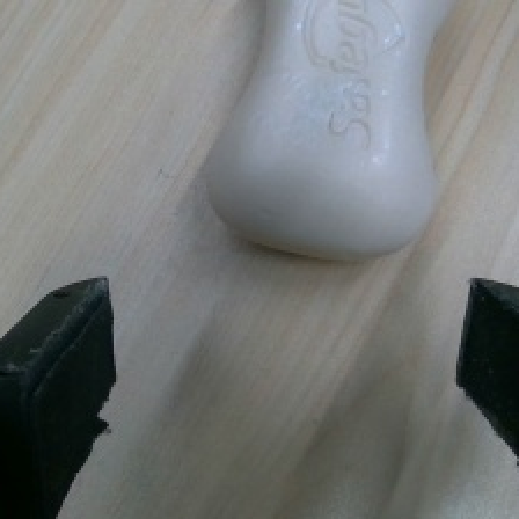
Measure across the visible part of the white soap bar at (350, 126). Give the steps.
True size ~ 4.4 cm
Edges: (229, 118), (426, 132)
Apparent size = sqrt((426 - 229)**2 + (132 - 118)**2) = 197 px
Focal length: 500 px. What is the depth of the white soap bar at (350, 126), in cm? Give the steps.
Depth = focal length * true size / apparent size = 500 * 4.4 / 197 = 11.2 cm
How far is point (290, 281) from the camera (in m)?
0.131
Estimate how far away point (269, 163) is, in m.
0.107
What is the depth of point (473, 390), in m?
0.092
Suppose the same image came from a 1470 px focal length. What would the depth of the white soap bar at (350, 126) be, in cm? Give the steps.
Depth = focal length * true size / apparent size = 1470 * 4.4 / 197 = 32.8 cm
